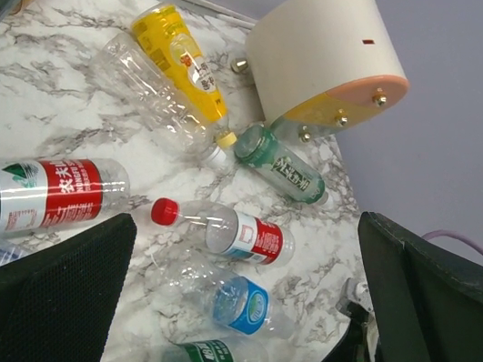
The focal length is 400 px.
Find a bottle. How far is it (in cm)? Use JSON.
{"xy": [237, 236], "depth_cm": 50.8}
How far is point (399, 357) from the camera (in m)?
0.108
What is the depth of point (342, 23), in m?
0.579
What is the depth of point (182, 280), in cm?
49.5
